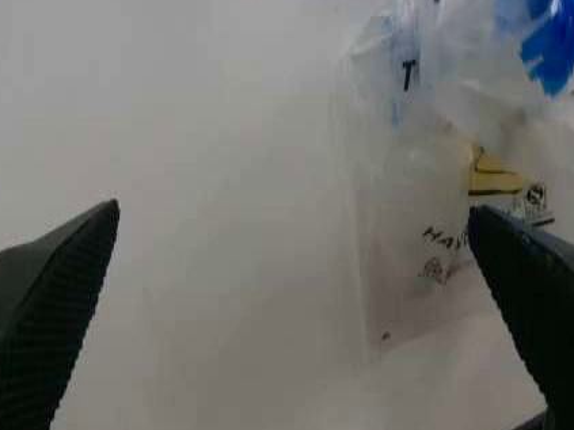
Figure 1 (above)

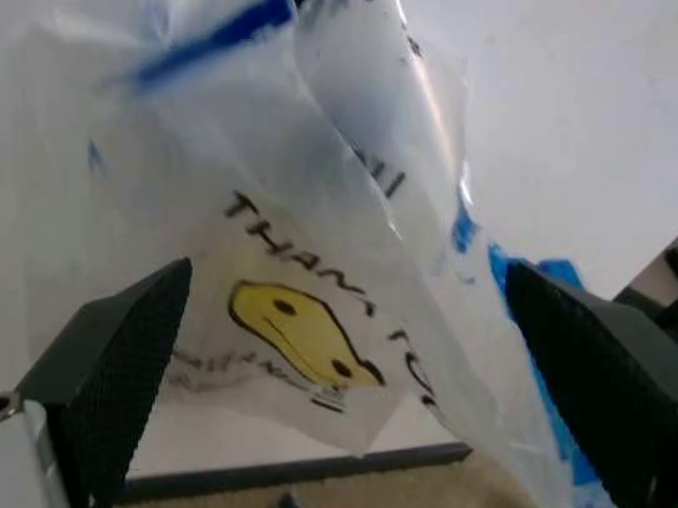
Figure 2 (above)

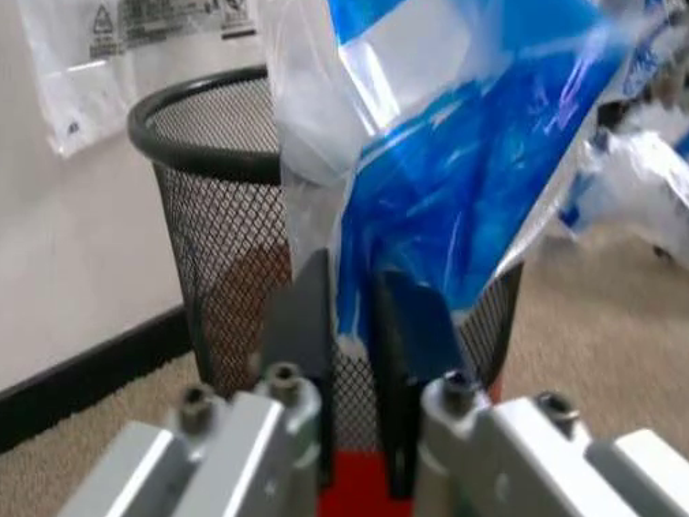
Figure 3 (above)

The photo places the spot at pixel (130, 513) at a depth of 6.3 centimetres.
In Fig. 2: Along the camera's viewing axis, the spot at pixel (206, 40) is 20.6 centimetres out.
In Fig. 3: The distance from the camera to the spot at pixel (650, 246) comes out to 66.3 centimetres.
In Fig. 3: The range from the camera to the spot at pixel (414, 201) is 11.7 centimetres.
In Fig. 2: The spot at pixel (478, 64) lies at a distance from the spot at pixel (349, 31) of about 10.9 centimetres.
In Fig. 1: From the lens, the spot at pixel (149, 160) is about 45.8 centimetres away.
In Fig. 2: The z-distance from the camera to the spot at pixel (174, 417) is 45.0 centimetres.
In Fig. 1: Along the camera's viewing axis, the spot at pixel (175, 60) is 44.7 centimetres out.
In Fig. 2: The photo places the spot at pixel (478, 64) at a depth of 29.0 centimetres.
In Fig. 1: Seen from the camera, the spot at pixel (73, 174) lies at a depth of 43.9 centimetres.
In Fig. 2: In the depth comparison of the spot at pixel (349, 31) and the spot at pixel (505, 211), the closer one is the spot at pixel (349, 31).
